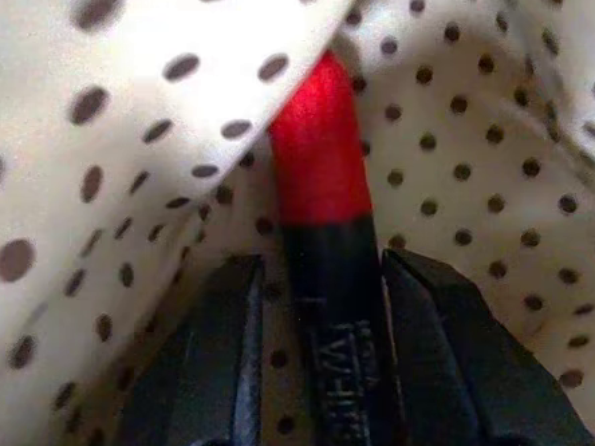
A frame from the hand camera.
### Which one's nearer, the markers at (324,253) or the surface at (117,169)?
The surface at (117,169).

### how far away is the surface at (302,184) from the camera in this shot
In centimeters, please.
9.3 cm.

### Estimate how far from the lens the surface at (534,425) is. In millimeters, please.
61 mm.

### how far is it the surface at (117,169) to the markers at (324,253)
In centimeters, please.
4.0 cm.

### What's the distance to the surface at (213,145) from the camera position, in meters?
0.087 m.

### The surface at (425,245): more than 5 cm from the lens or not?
Yes.

